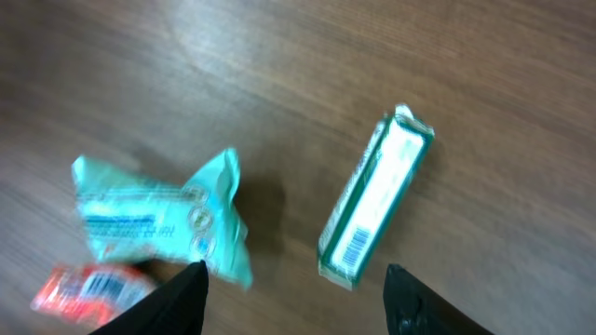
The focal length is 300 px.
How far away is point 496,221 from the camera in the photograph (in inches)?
7.26

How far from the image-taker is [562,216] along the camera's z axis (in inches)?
7.03

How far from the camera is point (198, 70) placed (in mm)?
212

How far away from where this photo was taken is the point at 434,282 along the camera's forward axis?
19.1 centimetres

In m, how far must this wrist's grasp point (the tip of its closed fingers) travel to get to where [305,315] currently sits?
0.129

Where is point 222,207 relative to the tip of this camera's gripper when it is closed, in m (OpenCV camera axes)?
(-0.040, -0.012, 0.073)

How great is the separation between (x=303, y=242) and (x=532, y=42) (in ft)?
0.612

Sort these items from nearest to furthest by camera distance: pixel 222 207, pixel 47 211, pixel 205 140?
pixel 222 207, pixel 205 140, pixel 47 211

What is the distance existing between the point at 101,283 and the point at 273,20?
20.1cm

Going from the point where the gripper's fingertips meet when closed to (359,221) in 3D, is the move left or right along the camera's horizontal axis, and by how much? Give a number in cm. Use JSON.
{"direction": "right", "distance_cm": 3.6}

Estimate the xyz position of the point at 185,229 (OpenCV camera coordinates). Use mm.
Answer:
(-62, 36, 171)

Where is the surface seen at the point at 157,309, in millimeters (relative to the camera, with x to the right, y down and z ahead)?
(-29, 30, 64)

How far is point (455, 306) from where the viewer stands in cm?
19.0

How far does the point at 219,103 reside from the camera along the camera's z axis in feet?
0.689

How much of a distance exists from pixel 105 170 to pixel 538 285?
280 millimetres

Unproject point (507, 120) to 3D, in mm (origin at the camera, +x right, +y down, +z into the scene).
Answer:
(129, -28, 181)

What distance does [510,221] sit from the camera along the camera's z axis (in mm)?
183

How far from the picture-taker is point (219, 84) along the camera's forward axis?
0.687ft

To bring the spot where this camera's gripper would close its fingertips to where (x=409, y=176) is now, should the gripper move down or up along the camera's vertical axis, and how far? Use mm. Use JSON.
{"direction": "up", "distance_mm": 30}

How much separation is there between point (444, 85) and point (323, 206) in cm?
10.8

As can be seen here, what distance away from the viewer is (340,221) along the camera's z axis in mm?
171

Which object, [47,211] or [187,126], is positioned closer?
[187,126]

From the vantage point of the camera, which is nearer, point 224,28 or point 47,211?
point 224,28

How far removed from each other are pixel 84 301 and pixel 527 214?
272mm

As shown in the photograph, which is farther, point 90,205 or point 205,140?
point 205,140

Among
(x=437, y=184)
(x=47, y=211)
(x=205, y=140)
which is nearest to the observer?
(x=437, y=184)

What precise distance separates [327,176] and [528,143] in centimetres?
12.3
